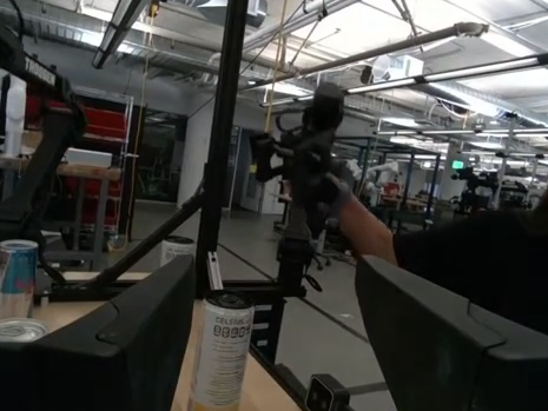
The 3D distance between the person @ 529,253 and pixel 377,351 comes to 66.6 centimetres.
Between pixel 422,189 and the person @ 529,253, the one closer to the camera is the person @ 529,253.
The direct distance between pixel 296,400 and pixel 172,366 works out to 48.2 centimetres.
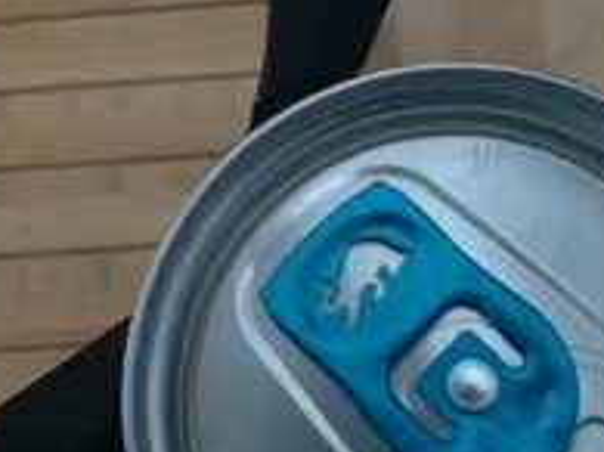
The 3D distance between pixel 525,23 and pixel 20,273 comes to 31.0 centimetres.
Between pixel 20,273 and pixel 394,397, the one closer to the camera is pixel 394,397.
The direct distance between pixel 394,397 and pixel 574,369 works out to 1.4 centimetres.
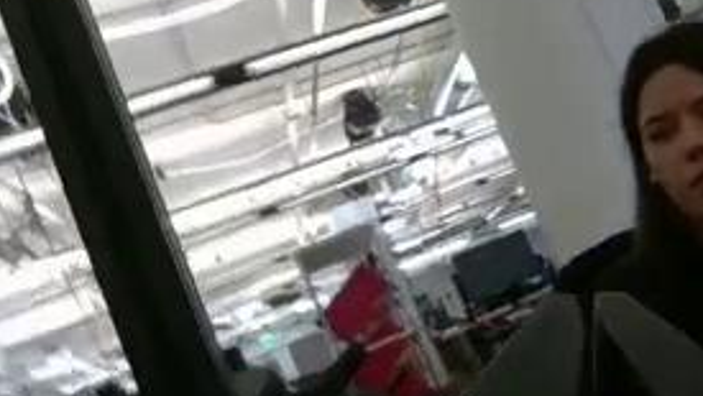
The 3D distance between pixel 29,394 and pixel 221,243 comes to 121.4 centimetres.
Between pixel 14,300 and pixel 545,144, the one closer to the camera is pixel 545,144.
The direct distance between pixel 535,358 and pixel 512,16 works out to 266.8 centimetres.
